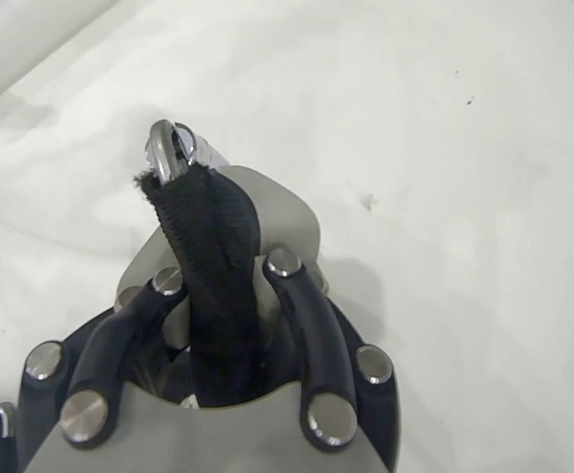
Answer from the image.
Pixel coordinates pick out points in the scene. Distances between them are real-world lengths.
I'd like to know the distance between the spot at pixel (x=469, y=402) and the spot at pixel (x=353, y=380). 0.121m.
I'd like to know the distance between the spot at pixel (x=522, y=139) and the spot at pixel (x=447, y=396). 0.136m.
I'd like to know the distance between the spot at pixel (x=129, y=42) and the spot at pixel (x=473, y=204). 0.259m.
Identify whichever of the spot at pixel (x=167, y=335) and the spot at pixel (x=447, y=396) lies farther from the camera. The spot at pixel (x=447, y=396).
